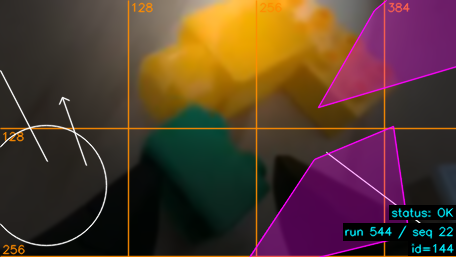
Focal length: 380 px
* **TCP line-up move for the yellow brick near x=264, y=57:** Right 18 millimeters, up 26 millimeters.
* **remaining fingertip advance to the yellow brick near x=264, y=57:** 29 millimeters.
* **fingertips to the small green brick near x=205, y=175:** 13 millimeters.
